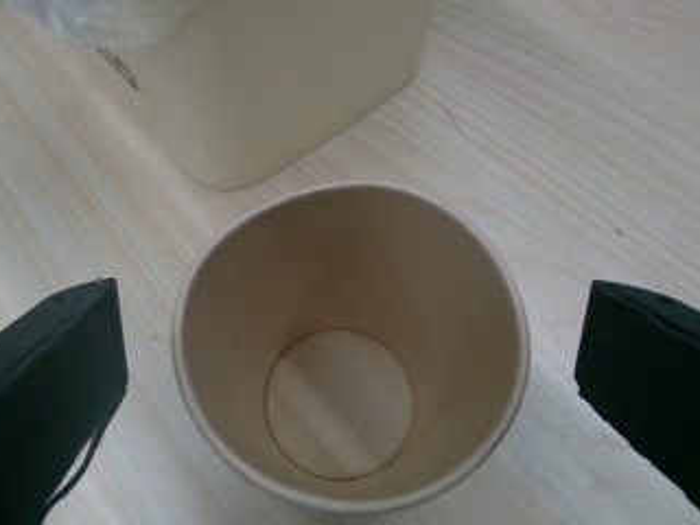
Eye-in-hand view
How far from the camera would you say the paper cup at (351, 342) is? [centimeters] 18.0 centimeters
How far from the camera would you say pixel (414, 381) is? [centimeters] 17.1 centimeters
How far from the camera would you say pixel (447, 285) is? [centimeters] 12.8 centimeters
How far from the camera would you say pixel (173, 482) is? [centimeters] 15.6 centimeters
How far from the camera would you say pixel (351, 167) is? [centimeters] 22.4 centimeters
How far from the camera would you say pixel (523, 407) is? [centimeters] 17.5 centimeters
